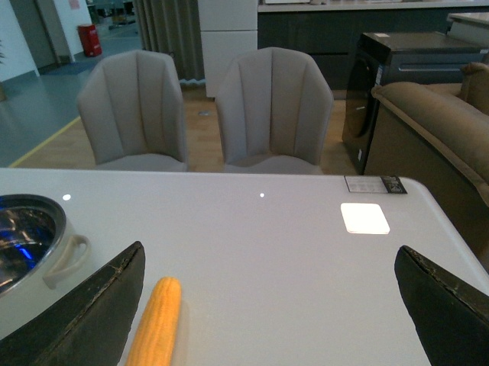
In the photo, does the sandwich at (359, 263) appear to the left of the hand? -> I don't see any sandwich in this image.
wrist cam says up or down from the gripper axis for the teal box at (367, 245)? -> The camera can't see the teal box from here.
